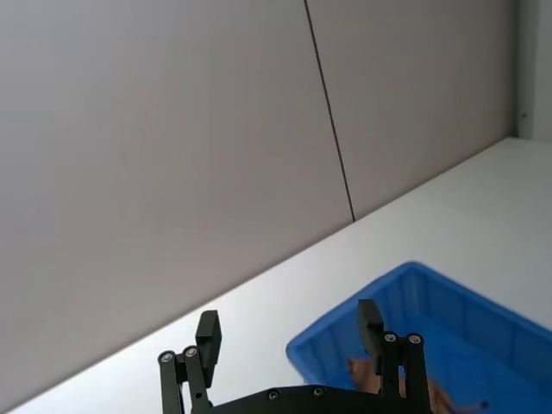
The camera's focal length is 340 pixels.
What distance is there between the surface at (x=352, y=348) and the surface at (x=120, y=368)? About 28.0 cm
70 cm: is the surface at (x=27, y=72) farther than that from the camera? No
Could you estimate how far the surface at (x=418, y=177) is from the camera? About 66.8 cm
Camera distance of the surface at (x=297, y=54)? About 48.5 cm
